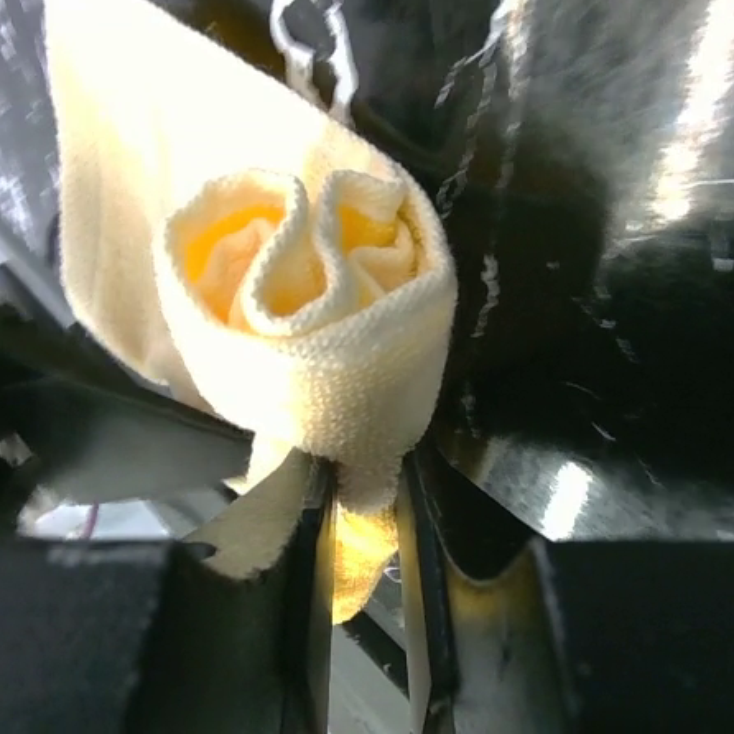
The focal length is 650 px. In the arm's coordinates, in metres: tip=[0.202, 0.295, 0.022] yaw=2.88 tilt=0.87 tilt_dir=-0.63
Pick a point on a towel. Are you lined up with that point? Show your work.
Towel: at (257, 260)
Going straight down, the gripper lands at: (411, 403)
Gap right in the picture ≈ 0.006 m (as if seen from straight overhead; perspective puts the point's pixel left of the landing spot)
Gap up in the picture ≈ 0.054 m
Picture right, in the arm's axes = (cos(yaw), sin(yaw)) = (cos(2.88), sin(2.88)) = (-0.966, 0.259)
Picture up, in the arm's axes = (-sin(yaw), cos(yaw)) = (-0.259, -0.966)
Move = gap right × picture right + gap up × picture up = 0.006 × (-0.966, 0.259) + 0.054 × (-0.259, -0.966) = (-0.020, -0.051) m
New position = tip + move = (0.202, 0.295) + (-0.020, -0.051) = (0.182, 0.244) m
Length of the move = √((-0.020)² + (-0.051)²) = 0.055 m
Lined up (within 0.02 m)? 0.055 ≥ 0.02, so no
